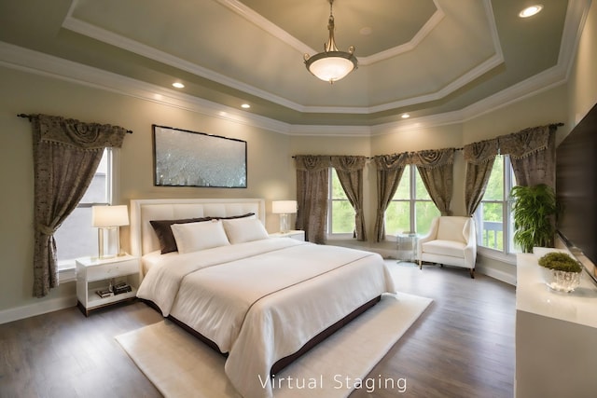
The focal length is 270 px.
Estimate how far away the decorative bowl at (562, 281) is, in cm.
168.8
